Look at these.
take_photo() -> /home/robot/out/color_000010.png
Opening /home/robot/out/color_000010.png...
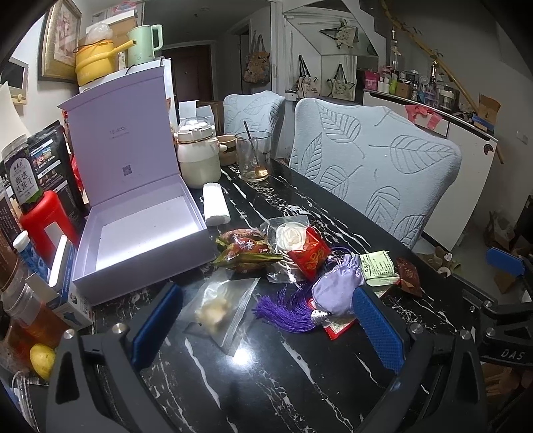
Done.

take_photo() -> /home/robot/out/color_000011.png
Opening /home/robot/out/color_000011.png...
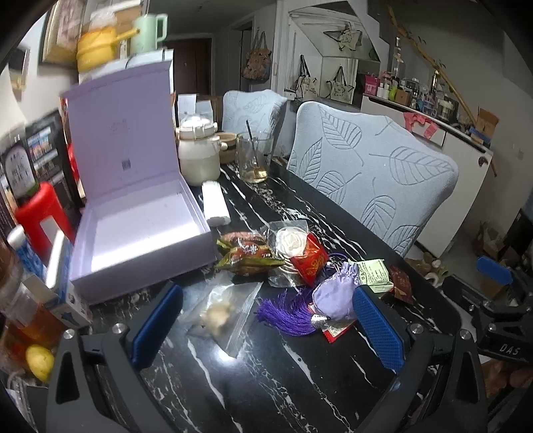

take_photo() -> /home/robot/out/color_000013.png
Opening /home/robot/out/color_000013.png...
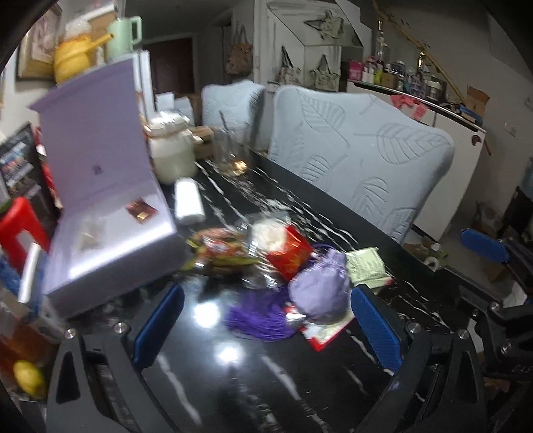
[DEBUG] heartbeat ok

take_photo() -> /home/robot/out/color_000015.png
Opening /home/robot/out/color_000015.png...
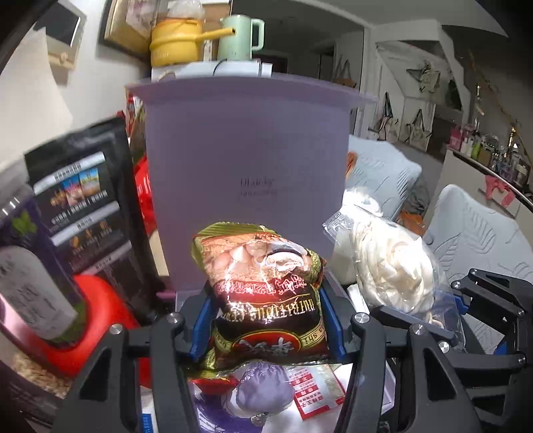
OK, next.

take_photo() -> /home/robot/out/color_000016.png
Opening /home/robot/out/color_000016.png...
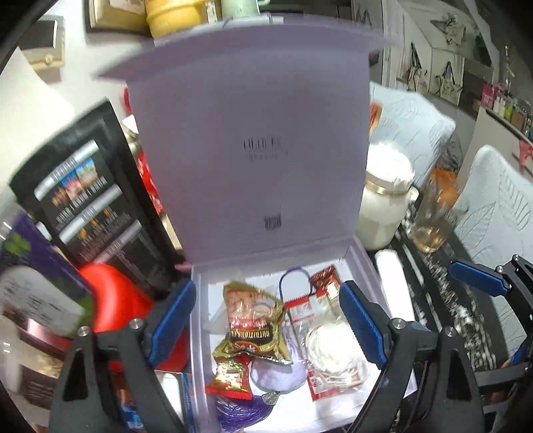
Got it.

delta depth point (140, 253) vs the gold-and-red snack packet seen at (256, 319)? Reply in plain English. By about 1.1 in.
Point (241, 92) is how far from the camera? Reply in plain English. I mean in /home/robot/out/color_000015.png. It's 6.2 in away.
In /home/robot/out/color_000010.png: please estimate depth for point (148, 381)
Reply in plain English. 5.8 in, roughly.
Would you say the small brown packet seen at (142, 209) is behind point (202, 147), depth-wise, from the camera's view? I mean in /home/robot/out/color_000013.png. no
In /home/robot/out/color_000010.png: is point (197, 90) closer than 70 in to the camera no
